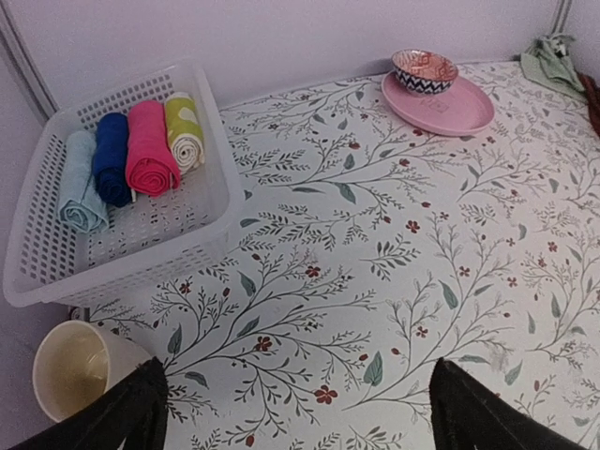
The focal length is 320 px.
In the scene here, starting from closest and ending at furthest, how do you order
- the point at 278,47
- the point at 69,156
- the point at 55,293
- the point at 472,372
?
the point at 55,293, the point at 472,372, the point at 69,156, the point at 278,47

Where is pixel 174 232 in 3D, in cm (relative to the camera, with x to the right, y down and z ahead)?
(-14.7, 1.4, 36.5)

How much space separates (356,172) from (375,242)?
0.106 meters

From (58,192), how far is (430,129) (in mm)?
535

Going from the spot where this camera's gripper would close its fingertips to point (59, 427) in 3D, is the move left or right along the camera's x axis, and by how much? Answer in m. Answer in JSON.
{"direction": "left", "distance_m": 0.056}

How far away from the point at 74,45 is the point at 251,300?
44.4cm

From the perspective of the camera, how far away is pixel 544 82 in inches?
21.52

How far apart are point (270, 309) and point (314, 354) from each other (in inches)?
2.47

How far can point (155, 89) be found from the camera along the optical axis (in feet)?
1.430

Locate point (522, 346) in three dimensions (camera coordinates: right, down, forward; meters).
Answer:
(0.233, 0.130, 0.256)

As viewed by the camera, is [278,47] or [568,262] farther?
[278,47]

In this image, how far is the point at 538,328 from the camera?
10.39 inches

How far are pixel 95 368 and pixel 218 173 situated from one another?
0.242 metres

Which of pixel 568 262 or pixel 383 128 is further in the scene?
pixel 383 128

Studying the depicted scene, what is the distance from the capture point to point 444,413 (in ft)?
0.263

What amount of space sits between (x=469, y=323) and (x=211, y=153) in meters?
0.326

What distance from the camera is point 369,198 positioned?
0.380 meters

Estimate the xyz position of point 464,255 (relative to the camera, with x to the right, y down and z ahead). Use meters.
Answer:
(0.188, 0.039, 0.325)

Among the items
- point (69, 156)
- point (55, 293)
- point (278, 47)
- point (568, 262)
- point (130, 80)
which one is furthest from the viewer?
point (278, 47)

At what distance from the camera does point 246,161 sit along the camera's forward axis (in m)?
0.430

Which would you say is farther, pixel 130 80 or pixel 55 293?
pixel 130 80

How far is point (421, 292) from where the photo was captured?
1.003 ft

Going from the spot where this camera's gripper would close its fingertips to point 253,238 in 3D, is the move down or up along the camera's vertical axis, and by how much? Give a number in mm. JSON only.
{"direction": "up", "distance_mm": 31}

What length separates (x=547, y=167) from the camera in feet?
1.301

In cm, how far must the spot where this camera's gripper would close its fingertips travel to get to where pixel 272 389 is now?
19.7

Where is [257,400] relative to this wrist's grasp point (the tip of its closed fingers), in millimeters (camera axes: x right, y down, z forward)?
(-36, 110, 162)

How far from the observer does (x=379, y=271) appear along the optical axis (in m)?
0.324
